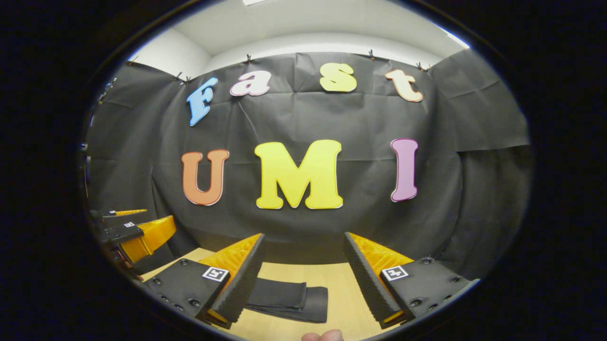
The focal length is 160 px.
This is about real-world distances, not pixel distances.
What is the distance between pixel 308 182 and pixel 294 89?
589mm

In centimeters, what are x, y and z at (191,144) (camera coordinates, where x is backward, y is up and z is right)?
(-68.1, 19.1, -63.7)

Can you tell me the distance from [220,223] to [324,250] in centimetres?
53.0

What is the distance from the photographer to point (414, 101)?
2.173ft

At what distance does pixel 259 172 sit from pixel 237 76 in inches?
29.86

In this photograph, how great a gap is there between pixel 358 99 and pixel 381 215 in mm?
670

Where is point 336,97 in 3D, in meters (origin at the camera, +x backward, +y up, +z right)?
(-0.696, 0.452, 0.168)

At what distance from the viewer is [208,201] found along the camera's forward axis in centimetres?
66.9

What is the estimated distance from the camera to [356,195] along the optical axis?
615mm

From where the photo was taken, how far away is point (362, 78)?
724 mm

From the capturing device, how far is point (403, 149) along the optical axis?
62.5 centimetres

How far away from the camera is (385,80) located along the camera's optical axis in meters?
0.70

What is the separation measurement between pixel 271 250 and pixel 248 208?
0.834 ft

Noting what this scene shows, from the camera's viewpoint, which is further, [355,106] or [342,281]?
[355,106]

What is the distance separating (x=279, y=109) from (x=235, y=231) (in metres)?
0.72

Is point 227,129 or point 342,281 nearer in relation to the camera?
point 342,281

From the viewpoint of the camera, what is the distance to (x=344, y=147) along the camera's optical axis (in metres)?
0.65

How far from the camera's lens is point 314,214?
62.1 cm

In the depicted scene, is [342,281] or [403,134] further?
[403,134]

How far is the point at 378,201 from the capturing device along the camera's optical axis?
0.61m

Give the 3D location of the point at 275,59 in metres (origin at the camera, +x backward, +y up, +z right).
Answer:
(-0.727, 0.860, -0.191)
